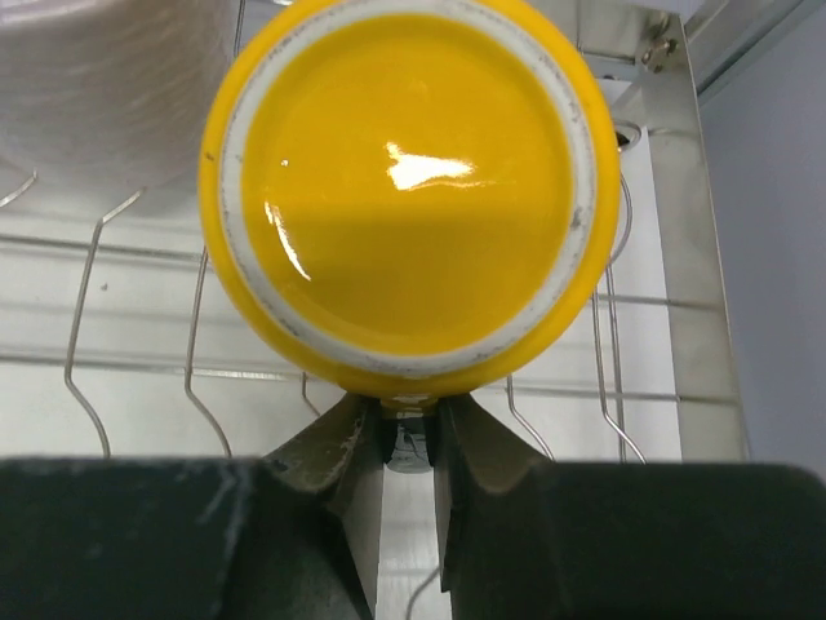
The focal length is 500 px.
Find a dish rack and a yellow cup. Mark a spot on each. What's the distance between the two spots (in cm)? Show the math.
Dish rack: pixel (130, 358), depth ≈ 21.0 cm
Yellow cup: pixel (411, 160), depth ≈ 9.5 cm
Difference across the image ≈ 12.8 cm
Depth difference = 21.0 − 9.5 = 11.5 cm
Total distance = √(difference across the image² + depth difference²) = √(12.8² + 11.5²) = 17.2 cm
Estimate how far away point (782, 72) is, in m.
0.27
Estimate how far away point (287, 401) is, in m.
0.22
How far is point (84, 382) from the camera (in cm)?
20.5
